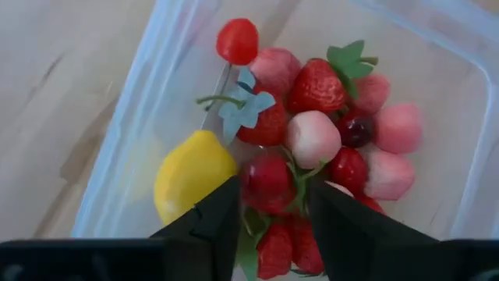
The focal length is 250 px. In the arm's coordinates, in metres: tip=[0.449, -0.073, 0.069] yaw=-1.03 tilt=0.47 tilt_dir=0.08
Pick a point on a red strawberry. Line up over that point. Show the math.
Red strawberry: pixel (267, 182)
Going straight down, the gripper lands at: (264, 183)
Error right in the picture ≈ 0.002 m
Error up in the picture ≈ 0.001 m
Picture right, in the arm's axes = (cos(yaw), sin(yaw)) = (cos(-1.03), sin(-1.03)) = (0.515, -0.857)
Picture up, in the arm's axes = (-sin(yaw), cos(yaw)) = (0.857, 0.515)
Move = error right × picture right + error up × picture up = 0.002 × (0.515, -0.857) + 0.001 × (0.857, 0.515) = (0.002, -0.001) m
Target = tip + move = (0.449, -0.073) + (0.002, -0.001) = (0.451, -0.074) m
Distance to move = √(0.002² + (-0.001)²) = 0.002 m
Lined up to begin with (within 0.02 m)? 0.002 < 0.02, so yes
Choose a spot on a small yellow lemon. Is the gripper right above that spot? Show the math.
Small yellow lemon: pixel (192, 174)
Going straight down, the gripper lands at: (264, 183)
Error right in the picture ≈ -0.035 m
Error up in the picture ≈ 0.006 m
Picture right, in the arm's axes = (cos(yaw), sin(yaw)) = (cos(-1.03), sin(-1.03)) = (0.515, -0.857)
Picture up, in the arm's axes = (-sin(yaw), cos(yaw)) = (0.857, 0.515)
Move = error right × picture right + error up × picture up = -0.035 × (0.515, -0.857) + 0.006 × (0.857, 0.515) = (-0.013, 0.033) m
Target = tip + move = (0.449, -0.073) + (-0.013, 0.033) = (0.436, -0.040) m
Distance to move = √((-0.013)² + 0.033²) = 0.035 m
Lined up (within 0.02 m)? 0.035 ≥ 0.02, so no
